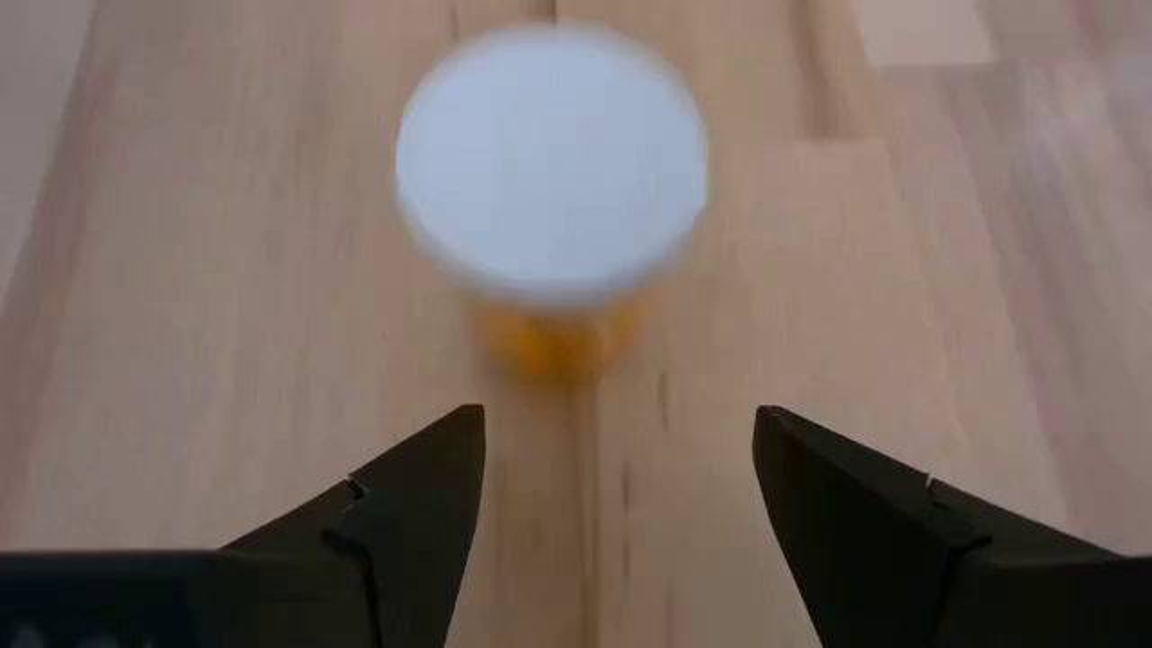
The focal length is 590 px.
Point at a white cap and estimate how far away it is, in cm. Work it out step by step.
Pixel: (553, 146)
Opposite edges: (396, 166), (706, 166)
Size in the image = 706 - 396 = 310 px
Actual size ≈ 4.7 cm
Distance = focal length · actual size / size in the image = 590 · 4.7 / 310 = 8.9 cm
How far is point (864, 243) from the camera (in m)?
0.158
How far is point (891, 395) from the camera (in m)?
0.144
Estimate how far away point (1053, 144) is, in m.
0.172
